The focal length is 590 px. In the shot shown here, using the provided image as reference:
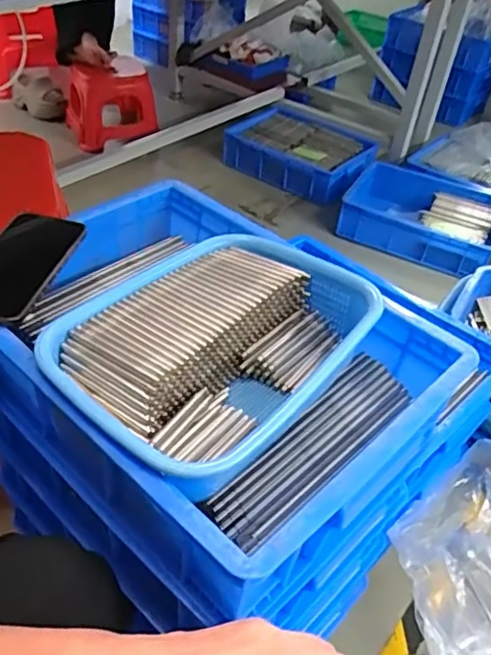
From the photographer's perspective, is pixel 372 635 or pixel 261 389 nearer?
pixel 261 389

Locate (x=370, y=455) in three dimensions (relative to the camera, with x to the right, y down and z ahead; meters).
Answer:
(0.090, 0.095, 0.431)

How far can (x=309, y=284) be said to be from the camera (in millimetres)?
594

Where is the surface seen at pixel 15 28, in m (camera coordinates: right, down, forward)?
(-0.773, -0.997, 1.966)

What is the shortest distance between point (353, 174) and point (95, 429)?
4.930 feet

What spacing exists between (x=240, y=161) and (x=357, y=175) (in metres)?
0.361

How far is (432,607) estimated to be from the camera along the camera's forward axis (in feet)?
2.637

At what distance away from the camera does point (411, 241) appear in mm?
1551

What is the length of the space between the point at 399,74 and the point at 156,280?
225.7 centimetres

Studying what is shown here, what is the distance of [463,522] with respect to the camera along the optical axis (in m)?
0.915

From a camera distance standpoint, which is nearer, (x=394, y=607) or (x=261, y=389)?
(x=261, y=389)

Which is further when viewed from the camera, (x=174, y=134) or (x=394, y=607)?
(x=174, y=134)

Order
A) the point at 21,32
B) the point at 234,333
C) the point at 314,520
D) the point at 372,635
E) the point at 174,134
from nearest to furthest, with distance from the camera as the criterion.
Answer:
1. the point at 314,520
2. the point at 234,333
3. the point at 372,635
4. the point at 174,134
5. the point at 21,32

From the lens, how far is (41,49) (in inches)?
80.12

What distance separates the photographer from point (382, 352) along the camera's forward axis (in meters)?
0.574

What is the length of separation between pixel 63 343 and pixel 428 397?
0.984ft

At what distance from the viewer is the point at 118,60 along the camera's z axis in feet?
6.205

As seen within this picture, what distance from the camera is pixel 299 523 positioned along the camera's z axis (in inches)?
14.80

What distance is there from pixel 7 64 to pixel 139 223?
1.723 metres

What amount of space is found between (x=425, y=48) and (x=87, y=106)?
1041 mm

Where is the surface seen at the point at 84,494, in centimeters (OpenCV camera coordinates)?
(-13.9, 14.4, 49.2)

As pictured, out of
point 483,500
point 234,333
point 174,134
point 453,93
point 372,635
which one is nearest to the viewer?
point 234,333

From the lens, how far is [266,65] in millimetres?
2186
